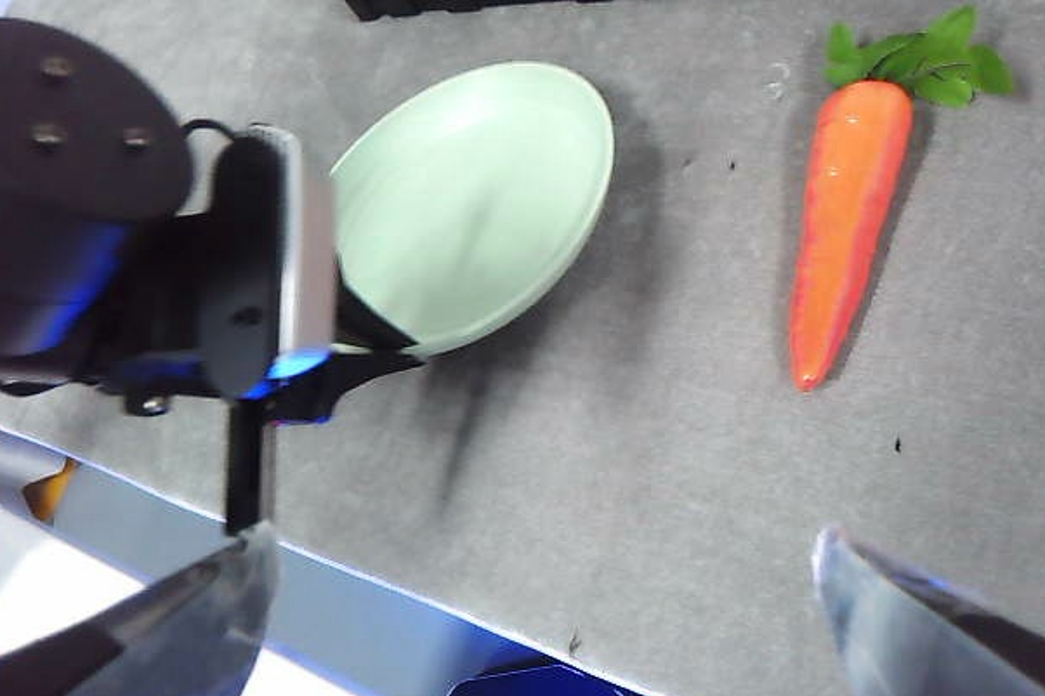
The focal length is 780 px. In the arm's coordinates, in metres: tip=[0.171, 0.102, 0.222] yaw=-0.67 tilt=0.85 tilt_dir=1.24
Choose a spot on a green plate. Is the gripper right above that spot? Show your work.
Green plate: pixel (473, 193)
Where the gripper would land: (738, 671)
Offset right in the image ≈ -0.129 m
Offset up in the image ≈ 0.266 m
Image right, in the arm's axes = (cos(yaw), sin(yaw)) = (cos(-0.67), sin(-0.67)) = (0.784, -0.621)
Image up, in the arm's axes = (-sin(yaw), cos(yaw)) = (0.621, 0.784)
Move = offset right × image right + offset up × image up = -0.129 × (0.784, -0.621) + 0.266 × (0.621, 0.784) = (0.064, 0.289) m
Goal = tip + move = (0.171, 0.102) + (0.064, 0.289) = (0.235, 0.391) m
Distance to move = √(0.064² + 0.289²) = 0.296 m
Lined up (within 0.02 m)? 0.296 ≥ 0.02, so no
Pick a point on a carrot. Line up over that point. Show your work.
Carrot: pixel (861, 132)
Where the gripper would land: (738, 671)
Offset right in the image ≈ 0.078 m
Offset up in the image ≈ 0.215 m
Image right, in the arm's axes = (cos(yaw), sin(yaw)) = (cos(-0.67), sin(-0.67)) = (0.784, -0.621)
Image up, in the arm's axes = (-sin(yaw), cos(yaw)) = (0.621, 0.784)
Move = offset right × image right + offset up × image up = 0.078 × (0.784, -0.621) + 0.215 × (0.621, 0.784) = (0.195, 0.120) m
Goal = tip + move = (0.171, 0.102) + (0.195, 0.120) = (0.366, 0.222) m
Distance to move = √(0.195² + 0.120²) = 0.229 m
Already lined up (within 0.02 m)? 0.229 ≥ 0.02, so no
